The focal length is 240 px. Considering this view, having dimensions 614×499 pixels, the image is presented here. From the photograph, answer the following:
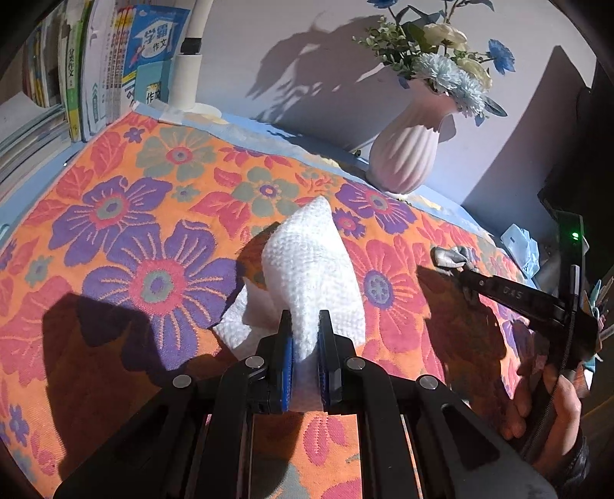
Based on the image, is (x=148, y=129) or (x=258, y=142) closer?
(x=148, y=129)

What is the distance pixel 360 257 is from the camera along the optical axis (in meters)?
0.201

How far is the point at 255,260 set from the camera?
0.162m

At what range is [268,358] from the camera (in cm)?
8.3

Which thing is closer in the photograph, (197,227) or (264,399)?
(264,399)

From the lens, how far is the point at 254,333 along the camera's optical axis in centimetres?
12.3

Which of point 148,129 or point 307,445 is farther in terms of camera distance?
point 148,129

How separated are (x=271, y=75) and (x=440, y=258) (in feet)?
1.261

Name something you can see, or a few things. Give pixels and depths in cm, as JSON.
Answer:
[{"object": "white knitted cloth", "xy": [311, 261], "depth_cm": 13.0}, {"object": "bow", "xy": [451, 256], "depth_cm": 23.8}, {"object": "white lamp post", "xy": [188, 73], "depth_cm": 25.2}, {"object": "orange floral tablecloth", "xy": [134, 230], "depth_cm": 14.1}]

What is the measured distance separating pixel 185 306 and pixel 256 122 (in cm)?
36.2

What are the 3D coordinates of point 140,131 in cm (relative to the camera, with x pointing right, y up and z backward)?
(-19.4, 14.8, -19.9)

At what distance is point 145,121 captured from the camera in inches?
8.24

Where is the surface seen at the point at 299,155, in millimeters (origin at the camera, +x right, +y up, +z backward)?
(-7, 139, -304)

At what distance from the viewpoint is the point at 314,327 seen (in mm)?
108

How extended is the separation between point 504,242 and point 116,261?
1.994ft

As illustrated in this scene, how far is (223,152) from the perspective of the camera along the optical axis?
0.240m

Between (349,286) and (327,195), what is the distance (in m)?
0.136

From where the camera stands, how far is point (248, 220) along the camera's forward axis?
185 millimetres
